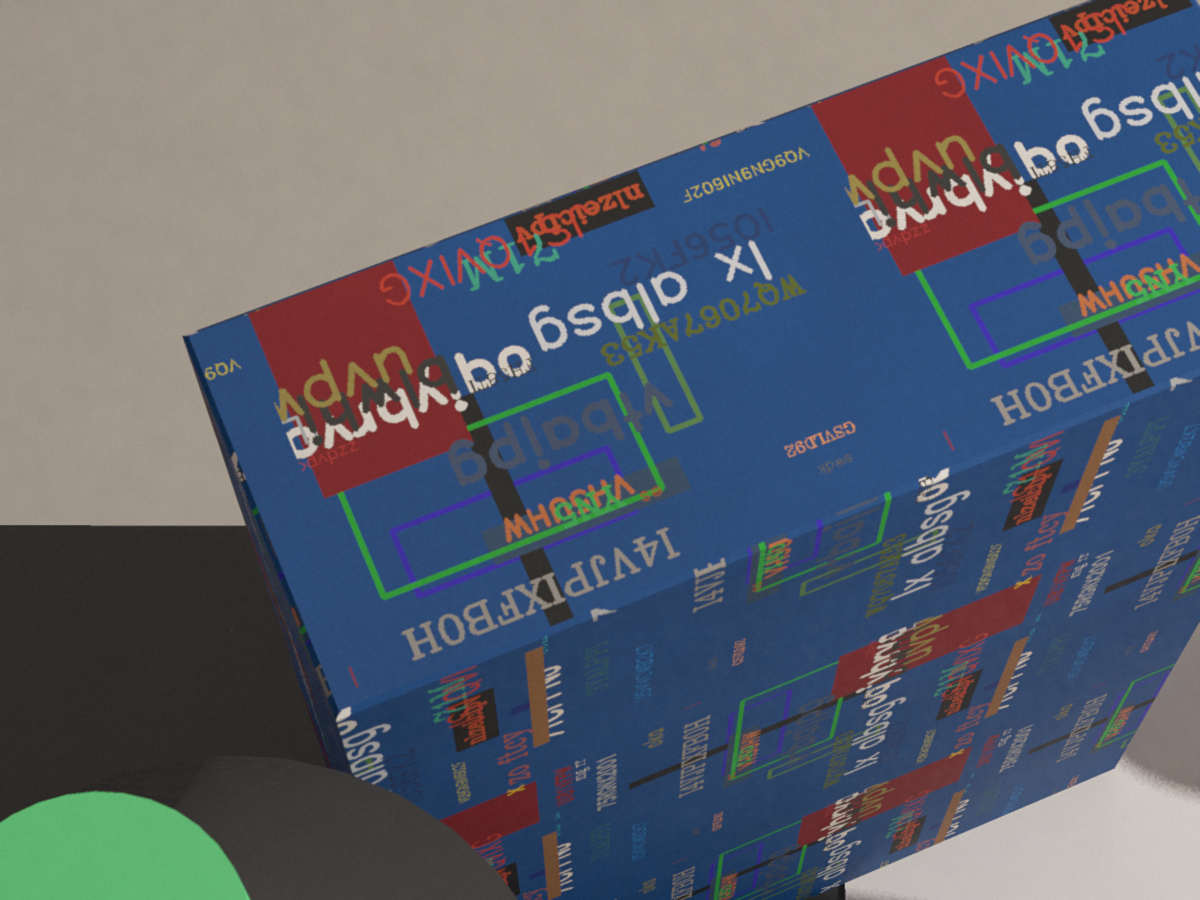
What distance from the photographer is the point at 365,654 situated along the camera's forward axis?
0.34 m

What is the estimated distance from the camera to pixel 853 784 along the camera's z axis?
475 millimetres

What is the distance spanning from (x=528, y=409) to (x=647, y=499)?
0.070ft

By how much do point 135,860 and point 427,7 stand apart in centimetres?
157.8

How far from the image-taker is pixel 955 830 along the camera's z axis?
545mm

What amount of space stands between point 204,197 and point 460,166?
17.2cm

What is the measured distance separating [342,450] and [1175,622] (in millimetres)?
186

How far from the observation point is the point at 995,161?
0.37m

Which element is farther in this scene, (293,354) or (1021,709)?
(1021,709)

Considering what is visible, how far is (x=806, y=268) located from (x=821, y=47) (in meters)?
1.42

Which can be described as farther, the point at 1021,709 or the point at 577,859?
the point at 1021,709

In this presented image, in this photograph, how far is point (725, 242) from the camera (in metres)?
0.36

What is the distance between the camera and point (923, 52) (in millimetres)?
1752

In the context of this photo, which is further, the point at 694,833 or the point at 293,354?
the point at 694,833

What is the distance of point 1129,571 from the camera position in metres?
0.43

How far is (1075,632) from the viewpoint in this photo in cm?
44.6

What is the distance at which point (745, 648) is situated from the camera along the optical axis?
0.38 metres

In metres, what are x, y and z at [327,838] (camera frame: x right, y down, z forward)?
(-0.031, 0.044, 0.286)

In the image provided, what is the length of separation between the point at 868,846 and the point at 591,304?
20.2 cm

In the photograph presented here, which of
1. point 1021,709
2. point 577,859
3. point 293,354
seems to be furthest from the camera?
point 1021,709

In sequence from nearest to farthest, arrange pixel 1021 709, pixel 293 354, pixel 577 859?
pixel 293 354
pixel 577 859
pixel 1021 709

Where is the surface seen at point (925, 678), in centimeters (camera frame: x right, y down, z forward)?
(5.5, 3.9, 43.2)

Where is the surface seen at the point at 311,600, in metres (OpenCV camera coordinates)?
(-0.039, 0.020, 0.341)
